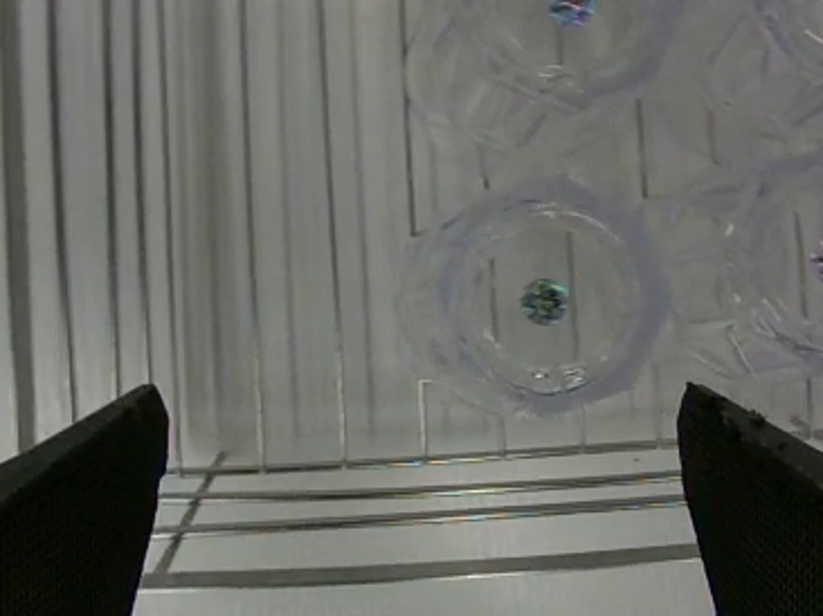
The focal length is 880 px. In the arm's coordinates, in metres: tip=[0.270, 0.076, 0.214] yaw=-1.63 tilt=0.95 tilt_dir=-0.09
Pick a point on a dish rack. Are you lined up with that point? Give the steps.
Dish rack: at (73, 77)
Spot straight below the gripper: (396, 377)
Error right in the image ≈ -0.128 m
Error up in the image ≈ 0.119 m
Image right, in the arm's axes = (cos(yaw), sin(yaw)) = (cos(-1.63), sin(-1.63)) = (-0.059, -0.998)
Image up, in the arm's axes = (-sin(yaw), cos(yaw)) = (0.998, -0.059)
Move = error right × image right + error up × image up = -0.128 × (-0.059, -0.998) + 0.119 × (0.998, -0.059) = (0.126, 0.121) m
New position = tip + move = (0.270, 0.076) + (0.126, 0.121) = (0.396, 0.197) m
Length of the move = √(0.126² + 0.121²) = 0.175 m
Lined up (within 0.02 m)? 0.175 ≥ 0.02, so no
